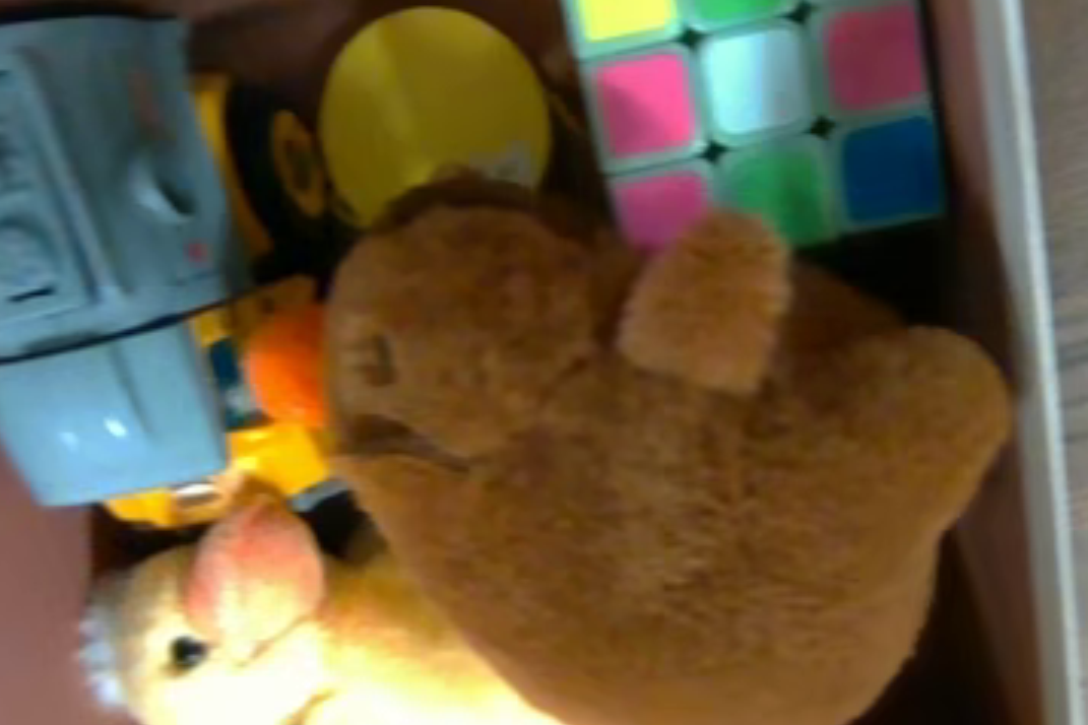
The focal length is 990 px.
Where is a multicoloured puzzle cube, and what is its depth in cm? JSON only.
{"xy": [742, 13], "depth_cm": 16.0}
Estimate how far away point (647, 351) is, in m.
0.151
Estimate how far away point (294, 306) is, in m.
0.191
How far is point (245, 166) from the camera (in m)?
0.190
